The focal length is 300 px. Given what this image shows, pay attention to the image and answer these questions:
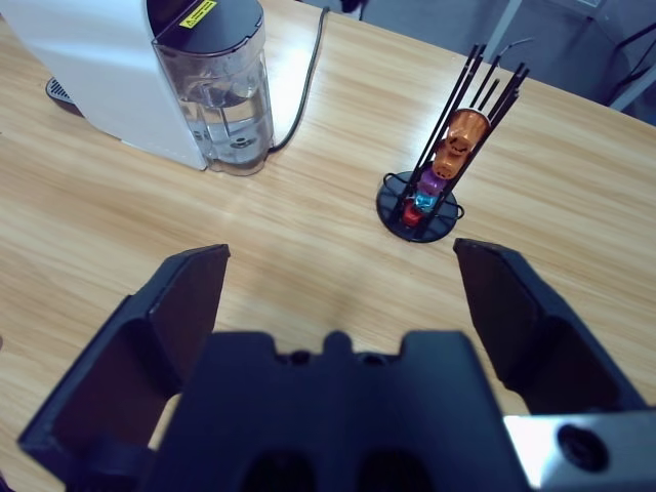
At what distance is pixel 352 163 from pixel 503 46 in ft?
6.865

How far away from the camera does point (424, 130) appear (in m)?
0.477

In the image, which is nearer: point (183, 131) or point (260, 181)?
point (183, 131)

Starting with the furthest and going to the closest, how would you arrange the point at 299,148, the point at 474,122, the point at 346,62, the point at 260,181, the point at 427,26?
the point at 427,26 → the point at 346,62 → the point at 299,148 → the point at 260,181 → the point at 474,122

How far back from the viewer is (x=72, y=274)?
13.32 inches

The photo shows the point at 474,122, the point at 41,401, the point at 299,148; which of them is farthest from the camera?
the point at 299,148

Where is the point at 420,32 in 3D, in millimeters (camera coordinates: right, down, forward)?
(511, -1380, 1824)

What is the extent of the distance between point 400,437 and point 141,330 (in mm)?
61

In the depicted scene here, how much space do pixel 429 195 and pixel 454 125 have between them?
0.261 feet

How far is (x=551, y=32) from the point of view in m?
1.985

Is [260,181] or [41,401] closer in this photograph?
[41,401]

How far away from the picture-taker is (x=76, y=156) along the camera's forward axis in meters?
0.397

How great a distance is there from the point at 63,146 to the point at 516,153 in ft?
2.148

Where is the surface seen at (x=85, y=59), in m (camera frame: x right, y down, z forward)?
(-0.249, -0.199, 0.292)

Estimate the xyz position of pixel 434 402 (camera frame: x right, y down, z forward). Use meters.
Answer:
(0.015, 0.022, 0.047)

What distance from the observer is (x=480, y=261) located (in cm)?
10.2

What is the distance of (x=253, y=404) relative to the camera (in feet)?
0.155

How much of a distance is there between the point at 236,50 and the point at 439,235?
11.63 inches

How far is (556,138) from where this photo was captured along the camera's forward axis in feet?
1.635

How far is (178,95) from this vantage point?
0.302 m

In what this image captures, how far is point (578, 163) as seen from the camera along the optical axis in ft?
1.581

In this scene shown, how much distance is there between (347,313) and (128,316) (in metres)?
0.294

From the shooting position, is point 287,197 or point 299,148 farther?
point 299,148
